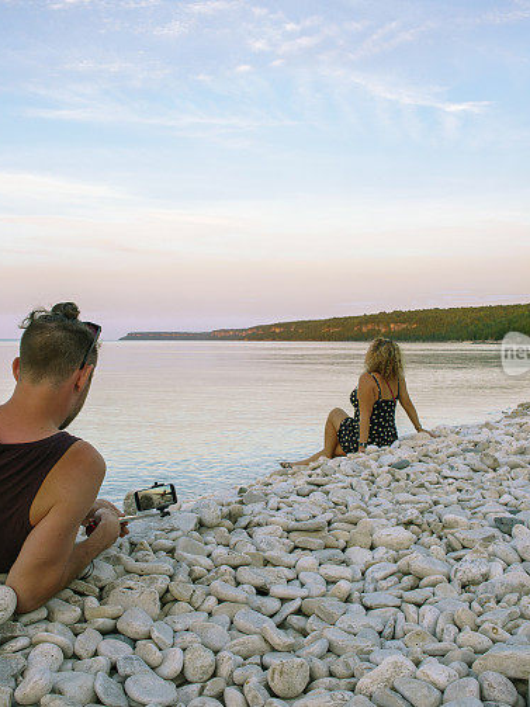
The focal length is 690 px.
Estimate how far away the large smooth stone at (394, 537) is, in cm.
441.0
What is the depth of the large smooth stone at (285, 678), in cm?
281.1
